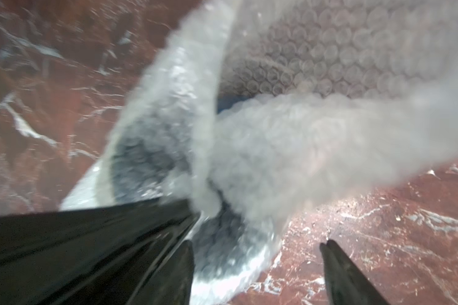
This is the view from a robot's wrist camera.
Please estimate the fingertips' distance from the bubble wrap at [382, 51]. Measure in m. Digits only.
0.138
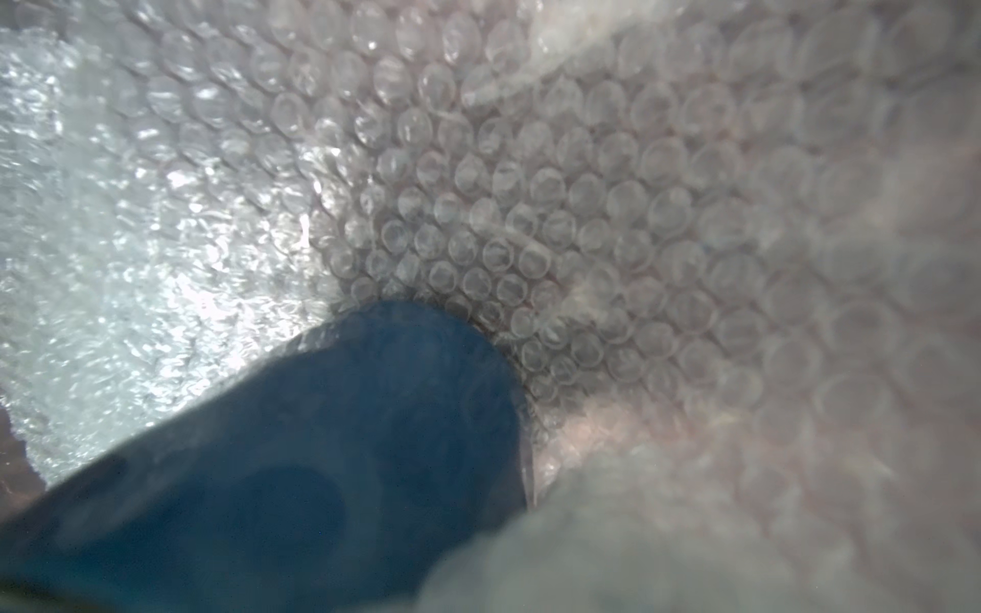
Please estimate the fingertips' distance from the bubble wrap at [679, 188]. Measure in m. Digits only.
0.092
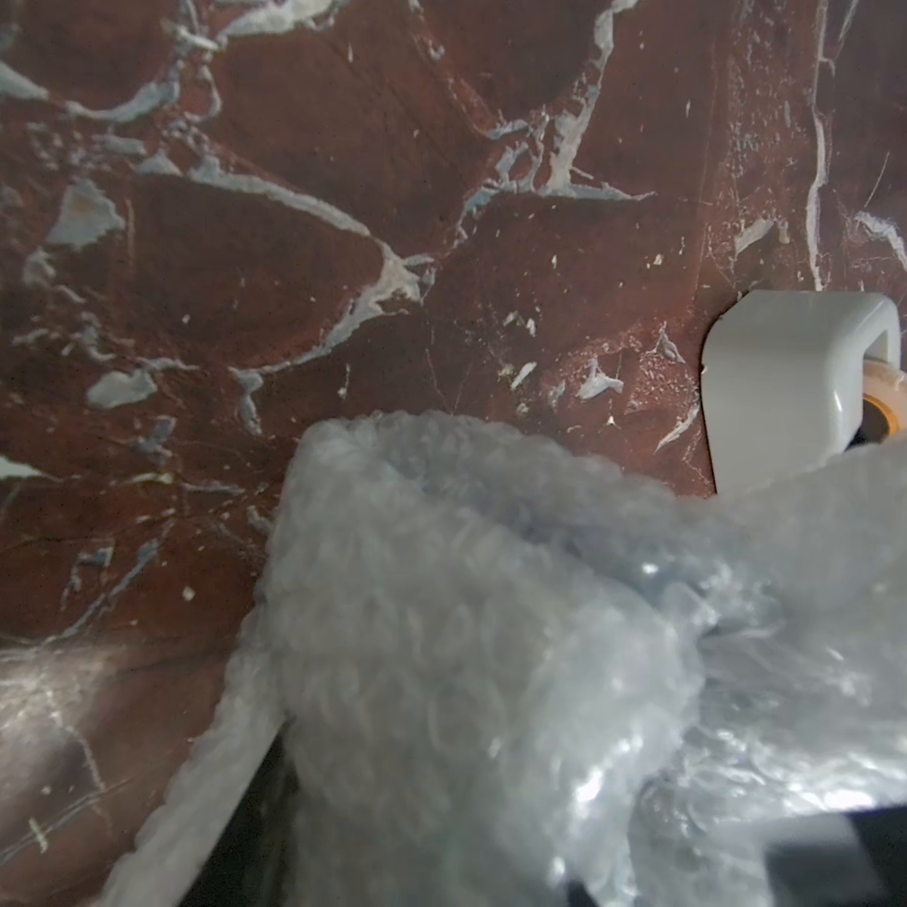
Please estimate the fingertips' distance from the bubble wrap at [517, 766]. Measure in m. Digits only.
0.039
